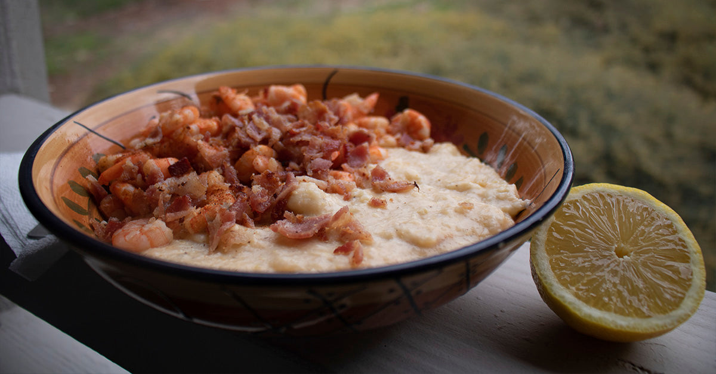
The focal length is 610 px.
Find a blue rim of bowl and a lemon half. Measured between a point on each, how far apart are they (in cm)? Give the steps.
Blue rim of bowl: at (293, 280), depth ≈ 19.4 cm
Lemon half: at (617, 263), depth ≈ 25.1 cm
Offset in the image plane ≈ 12.8 cm
Depth offset = 25.1 − 19.4 = 5.7 cm
Distance = √(offset in the image plane² + depth offset²) = √(12.8² + 5.7²) = 14.0 cm
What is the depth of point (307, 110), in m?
0.347
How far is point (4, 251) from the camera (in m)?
0.310
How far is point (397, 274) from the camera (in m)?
0.196
